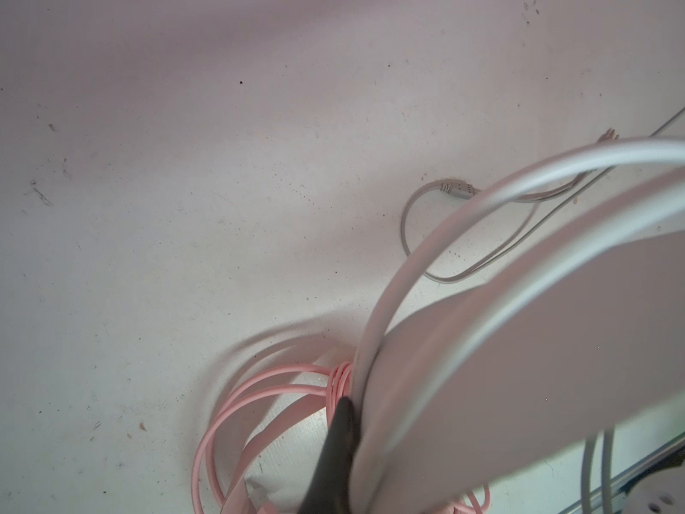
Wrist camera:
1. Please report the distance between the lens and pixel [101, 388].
10.2 in
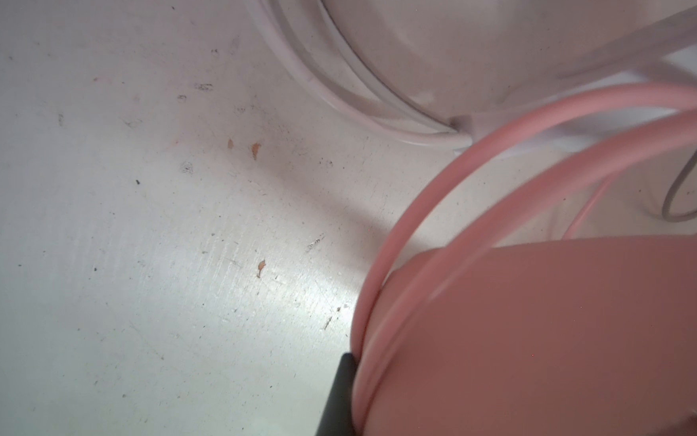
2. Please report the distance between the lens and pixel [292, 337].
7.0 in
